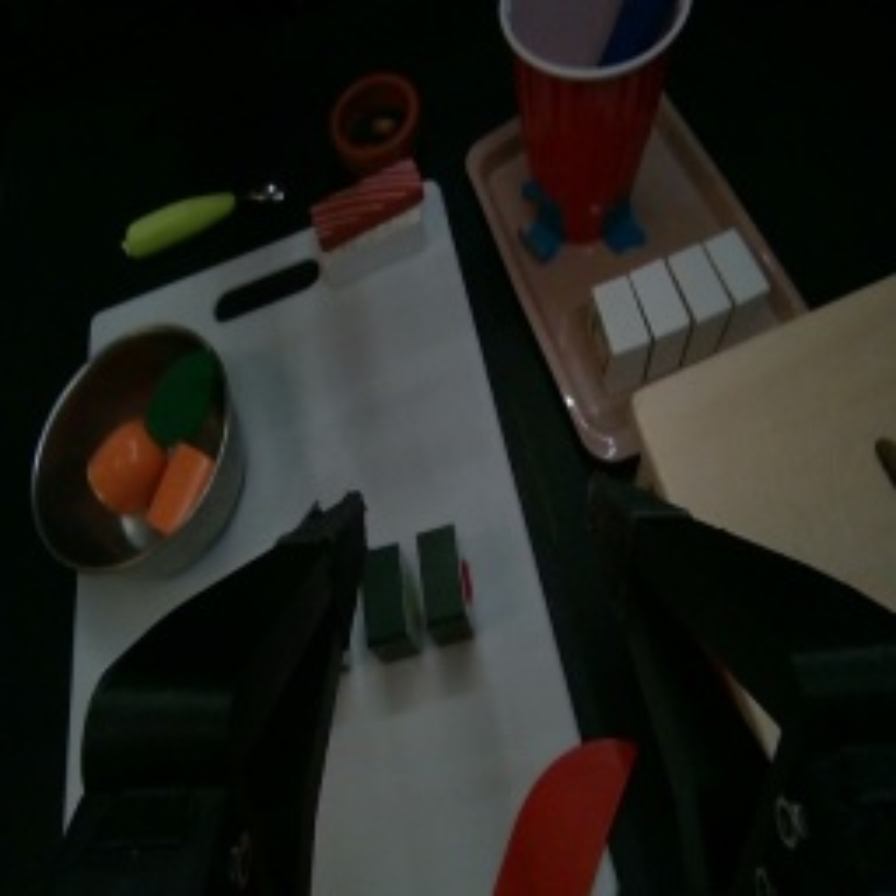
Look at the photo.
the red cup at pixel 586,127/the tray at pixel 680,197 farther from lens	tray
width of the metal bowl at pixel 120,379 (metres)	0.118
